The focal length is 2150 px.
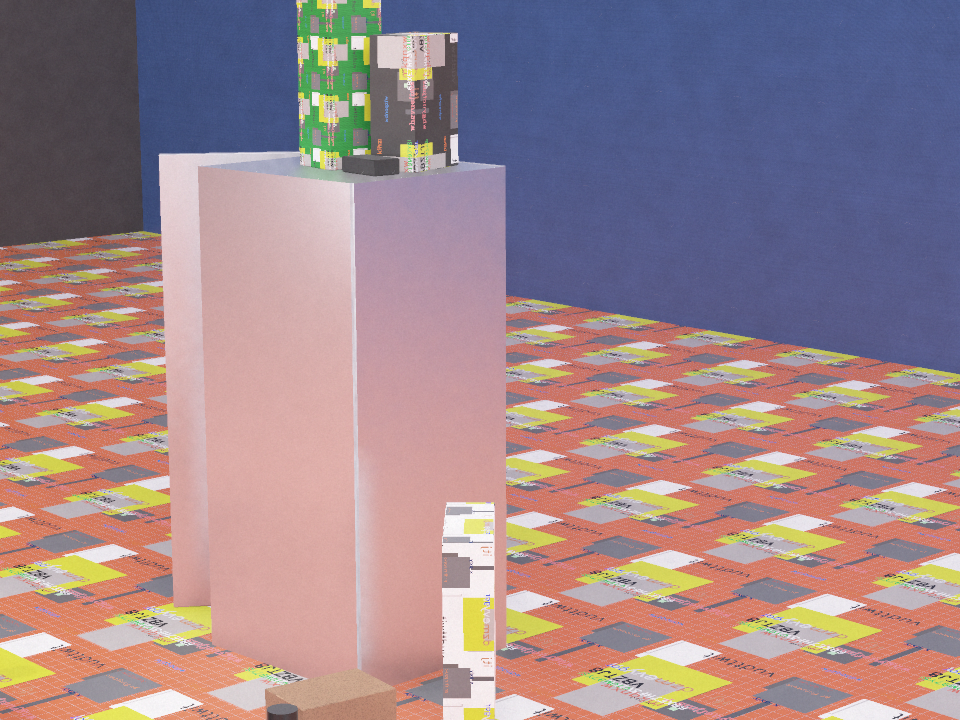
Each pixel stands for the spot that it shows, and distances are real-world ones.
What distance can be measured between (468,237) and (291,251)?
208 mm

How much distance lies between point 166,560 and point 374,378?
72.3cm

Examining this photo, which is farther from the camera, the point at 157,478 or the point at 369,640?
the point at 157,478

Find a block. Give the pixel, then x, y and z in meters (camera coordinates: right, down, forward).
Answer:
[371,165], at (-0.122, -0.219, 2.420)

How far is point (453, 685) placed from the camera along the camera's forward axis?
7.496ft

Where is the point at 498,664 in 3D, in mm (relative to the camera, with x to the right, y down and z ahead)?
(22, 364, 2571)

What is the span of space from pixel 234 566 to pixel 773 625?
2.239ft

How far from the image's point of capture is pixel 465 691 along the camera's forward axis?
90.00 inches

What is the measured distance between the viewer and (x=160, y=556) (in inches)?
119.10

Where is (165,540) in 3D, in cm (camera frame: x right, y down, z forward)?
(-45.5, 26.1, 310.5)

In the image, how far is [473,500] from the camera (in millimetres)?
2555

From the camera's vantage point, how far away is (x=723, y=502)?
3300 mm

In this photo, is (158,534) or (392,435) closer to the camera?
(392,435)

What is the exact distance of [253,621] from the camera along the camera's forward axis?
8.474 feet

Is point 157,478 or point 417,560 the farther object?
point 157,478

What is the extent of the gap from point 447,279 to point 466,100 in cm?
280.6

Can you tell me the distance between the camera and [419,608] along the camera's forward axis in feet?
8.25

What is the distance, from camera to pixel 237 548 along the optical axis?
8.479ft
